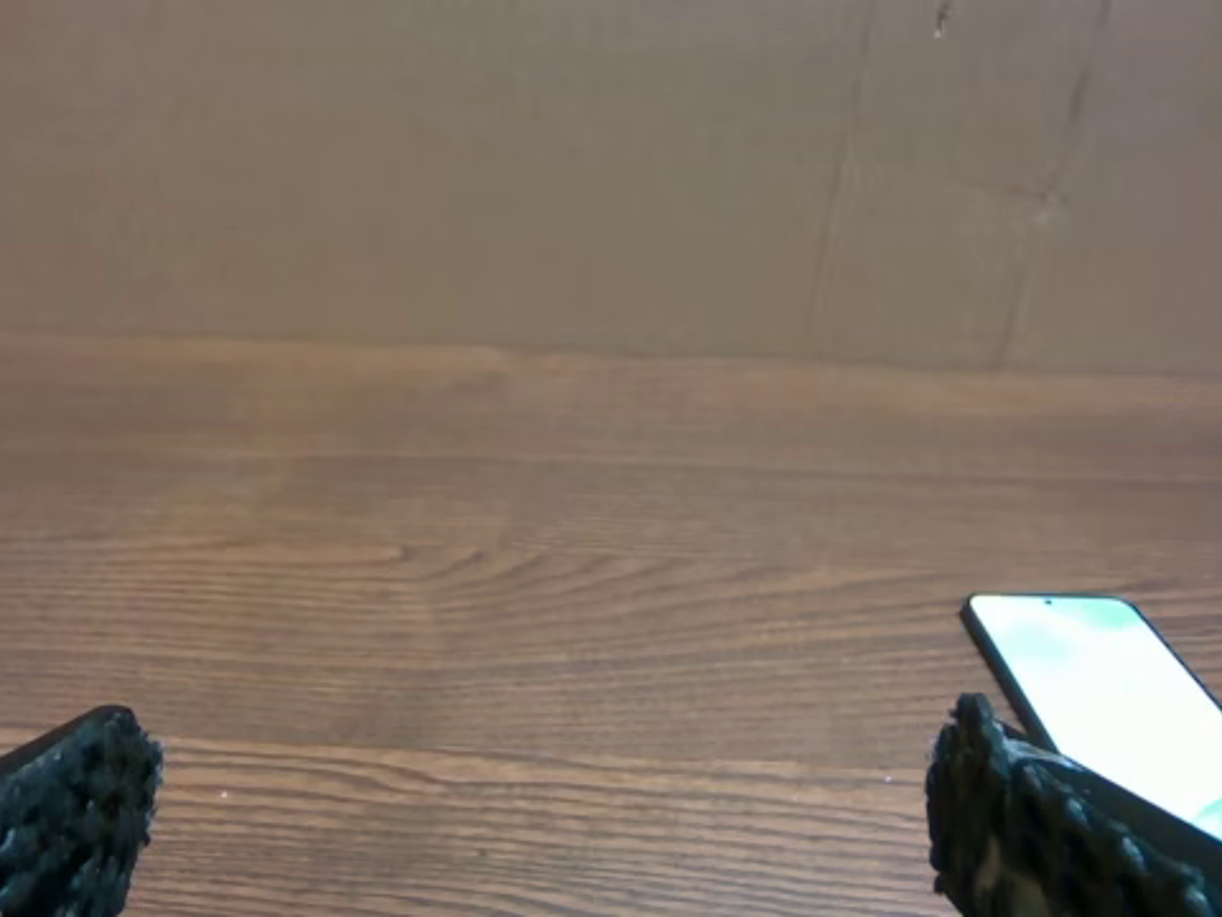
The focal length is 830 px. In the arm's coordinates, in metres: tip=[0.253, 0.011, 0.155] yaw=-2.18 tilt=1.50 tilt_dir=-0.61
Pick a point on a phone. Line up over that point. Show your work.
Phone: pixel (1116, 704)
Where the gripper would land: below the picture
Gap right in the picture ~ 0.222 m
Gap up in the picture ~ 0.164 m
Picture right, in the arm's axes = (cos(yaw), sin(yaw)) = (cos(-2.18), sin(-2.18)) = (-0.572, -0.820)
Picture up, in the arm's axes = (-sin(yaw), cos(yaw)) = (0.820, -0.572)
Move = gap right * picture right + gap up * picture up = 0.222 * (-0.572, -0.820) + 0.164 * (0.820, -0.572) = (0.007, -0.276) m
Goal = tip + move = (0.253, 0.011) + (0.007, -0.276) = (0.260, -0.265) m
Length of the move = sqrt(0.007**2 + (-0.276)**2) = 0.276 m
Already lined up (within 0.02 m)? 0.276 >= 0.02, so no
